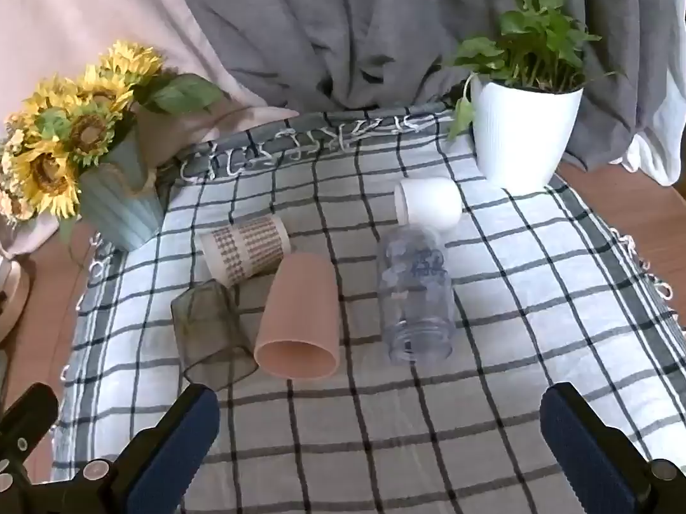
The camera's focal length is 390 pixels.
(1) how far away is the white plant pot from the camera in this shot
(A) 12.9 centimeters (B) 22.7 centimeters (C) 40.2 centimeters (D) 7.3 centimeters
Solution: (C)
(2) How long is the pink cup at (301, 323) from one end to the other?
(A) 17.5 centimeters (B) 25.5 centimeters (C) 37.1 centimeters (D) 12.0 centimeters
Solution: (D)
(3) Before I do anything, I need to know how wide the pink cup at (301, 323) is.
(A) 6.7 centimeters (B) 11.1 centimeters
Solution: (A)
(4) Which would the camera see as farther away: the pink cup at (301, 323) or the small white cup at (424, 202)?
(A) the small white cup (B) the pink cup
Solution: (A)
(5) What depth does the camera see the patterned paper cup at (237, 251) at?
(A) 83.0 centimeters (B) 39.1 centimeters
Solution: (B)
